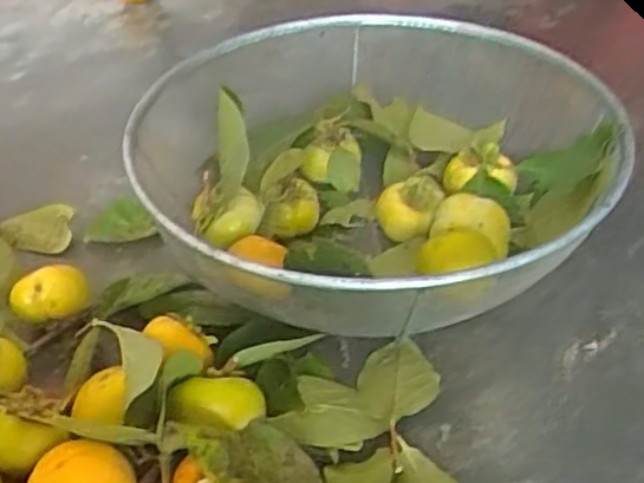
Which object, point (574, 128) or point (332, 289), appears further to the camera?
point (574, 128)

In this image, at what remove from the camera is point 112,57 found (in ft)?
3.881

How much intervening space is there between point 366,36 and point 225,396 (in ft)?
1.705

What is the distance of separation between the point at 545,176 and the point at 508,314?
161mm

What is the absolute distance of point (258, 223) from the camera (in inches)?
29.65

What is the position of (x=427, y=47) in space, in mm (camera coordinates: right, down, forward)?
(121, -223, 924)

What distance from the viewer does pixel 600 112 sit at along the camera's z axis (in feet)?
2.494

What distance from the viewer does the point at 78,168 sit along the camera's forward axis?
924mm

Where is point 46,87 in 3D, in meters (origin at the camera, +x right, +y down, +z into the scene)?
(-0.401, -0.224, 1.147)

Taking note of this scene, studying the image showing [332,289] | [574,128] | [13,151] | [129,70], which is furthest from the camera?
[129,70]

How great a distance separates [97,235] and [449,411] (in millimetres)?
400

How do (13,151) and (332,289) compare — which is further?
(13,151)

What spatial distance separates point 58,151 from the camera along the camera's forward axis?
0.942 meters

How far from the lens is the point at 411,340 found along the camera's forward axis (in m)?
0.673

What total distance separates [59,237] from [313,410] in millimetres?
355

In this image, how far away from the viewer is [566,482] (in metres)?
0.572

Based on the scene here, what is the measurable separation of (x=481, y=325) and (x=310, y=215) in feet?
0.667

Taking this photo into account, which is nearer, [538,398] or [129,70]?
[538,398]

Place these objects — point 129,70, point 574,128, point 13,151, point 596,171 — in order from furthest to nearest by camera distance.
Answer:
point 129,70
point 13,151
point 574,128
point 596,171

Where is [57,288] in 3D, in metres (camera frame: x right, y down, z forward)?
(-0.226, 0.040, 0.671)

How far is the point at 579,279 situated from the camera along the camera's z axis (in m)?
0.751

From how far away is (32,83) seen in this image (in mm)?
1152

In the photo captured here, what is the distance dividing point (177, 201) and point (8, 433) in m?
0.310
